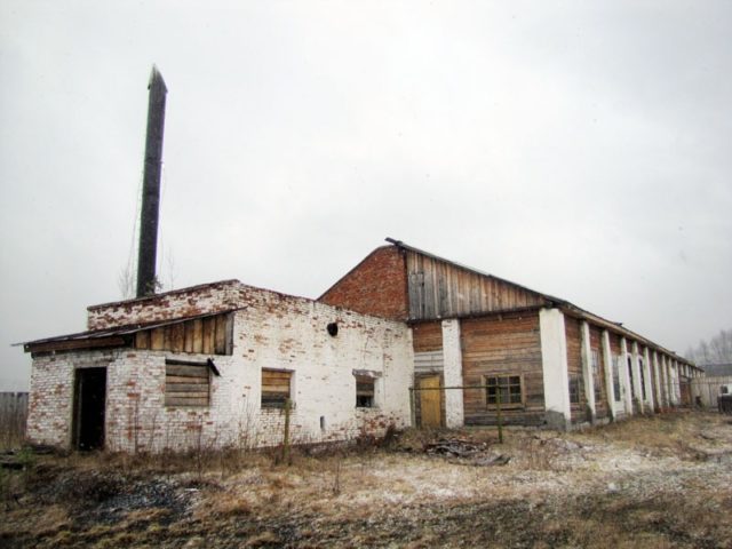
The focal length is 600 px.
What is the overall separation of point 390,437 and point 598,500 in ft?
30.4

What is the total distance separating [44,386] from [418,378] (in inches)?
436

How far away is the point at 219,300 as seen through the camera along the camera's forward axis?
13.6m

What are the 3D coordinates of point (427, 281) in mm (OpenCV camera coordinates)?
(2064, 251, 20219)

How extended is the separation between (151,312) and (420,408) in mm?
9286

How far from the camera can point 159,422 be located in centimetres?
1176

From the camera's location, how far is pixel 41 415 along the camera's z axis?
42.1ft

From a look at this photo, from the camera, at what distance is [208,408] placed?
1262 cm

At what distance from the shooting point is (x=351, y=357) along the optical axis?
56.1 ft

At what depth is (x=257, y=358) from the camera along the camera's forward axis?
14.0 m

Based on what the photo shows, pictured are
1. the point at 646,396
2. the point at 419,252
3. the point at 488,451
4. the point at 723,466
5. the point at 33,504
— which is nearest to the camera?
the point at 33,504

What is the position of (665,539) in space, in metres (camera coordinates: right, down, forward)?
(3.24, 2.87, 6.49)

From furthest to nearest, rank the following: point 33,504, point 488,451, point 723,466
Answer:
point 488,451, point 723,466, point 33,504

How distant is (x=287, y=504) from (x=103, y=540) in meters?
2.51

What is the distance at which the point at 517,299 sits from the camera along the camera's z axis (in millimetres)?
18250

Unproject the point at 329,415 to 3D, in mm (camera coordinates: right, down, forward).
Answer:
(-956, 3750, 15914)

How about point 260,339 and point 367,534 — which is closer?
point 367,534

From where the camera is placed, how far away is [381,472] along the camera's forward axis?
11.9 m

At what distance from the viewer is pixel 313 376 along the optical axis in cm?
1560

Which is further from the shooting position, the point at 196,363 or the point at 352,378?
the point at 352,378

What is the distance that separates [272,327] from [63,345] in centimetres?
455

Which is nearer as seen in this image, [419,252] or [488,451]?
[488,451]

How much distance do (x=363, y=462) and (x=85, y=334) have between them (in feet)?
22.2
